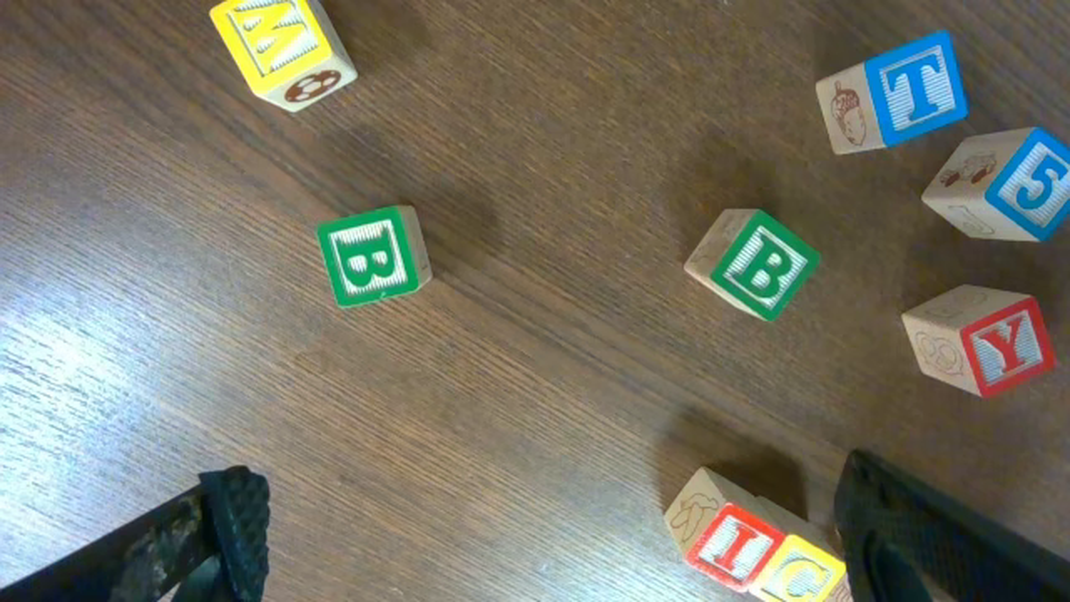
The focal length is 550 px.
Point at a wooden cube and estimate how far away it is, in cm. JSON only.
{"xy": [975, 331], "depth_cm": 19.9}
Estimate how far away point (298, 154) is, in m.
0.210
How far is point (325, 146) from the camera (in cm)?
21.0
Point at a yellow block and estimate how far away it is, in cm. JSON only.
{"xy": [276, 42], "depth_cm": 17.4}
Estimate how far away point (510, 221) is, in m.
0.216
